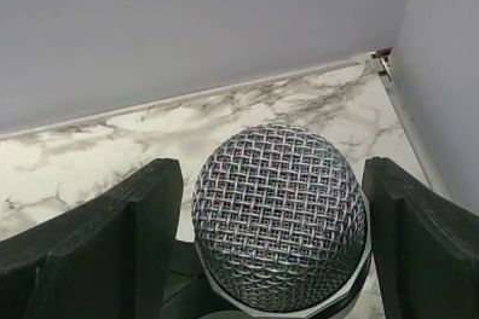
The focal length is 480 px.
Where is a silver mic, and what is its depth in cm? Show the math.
Pixel: (281, 219)
Endpoints: (281, 125), (281, 318)
Apparent span = 318 - 125 = 193 px
True span ~ 4.9 cm
Distance from the camera = focal length * true span / apparent span = 480 * 4.9 / 193 = 12.2 cm
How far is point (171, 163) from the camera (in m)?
0.140
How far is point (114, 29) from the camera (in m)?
0.488
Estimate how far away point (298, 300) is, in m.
0.119
